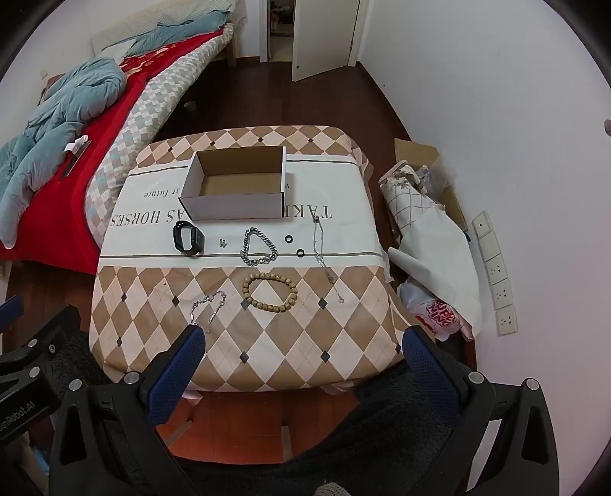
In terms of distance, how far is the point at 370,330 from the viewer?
35.2 centimetres

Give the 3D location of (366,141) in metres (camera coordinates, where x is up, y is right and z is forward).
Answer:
(0.684, 0.363, 1.209)

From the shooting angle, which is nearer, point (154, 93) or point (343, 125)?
point (154, 93)

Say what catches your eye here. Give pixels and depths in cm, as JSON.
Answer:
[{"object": "empty cardboard box", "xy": [235, 185], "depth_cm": 44.8}, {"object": "cloth-covered desk", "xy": [160, 328], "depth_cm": 32.9}]

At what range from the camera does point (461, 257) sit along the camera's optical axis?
0.686 meters

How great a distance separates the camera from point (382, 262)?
0.408 metres

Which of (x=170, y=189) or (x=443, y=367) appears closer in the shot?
(x=443, y=367)

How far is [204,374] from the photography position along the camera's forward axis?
0.309 m

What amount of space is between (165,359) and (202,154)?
0.436 m

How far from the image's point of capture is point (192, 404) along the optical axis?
62.9 centimetres

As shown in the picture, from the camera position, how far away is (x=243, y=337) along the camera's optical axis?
0.337 metres

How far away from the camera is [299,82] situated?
1.483 meters

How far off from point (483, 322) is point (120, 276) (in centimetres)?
108.6

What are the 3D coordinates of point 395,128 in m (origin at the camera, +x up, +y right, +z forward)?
(0.847, 0.592, 1.274)

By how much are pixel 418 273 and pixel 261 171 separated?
577mm

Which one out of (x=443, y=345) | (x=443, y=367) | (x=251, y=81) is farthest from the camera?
(x=251, y=81)

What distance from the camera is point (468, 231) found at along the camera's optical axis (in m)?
0.763

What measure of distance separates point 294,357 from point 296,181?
334 mm
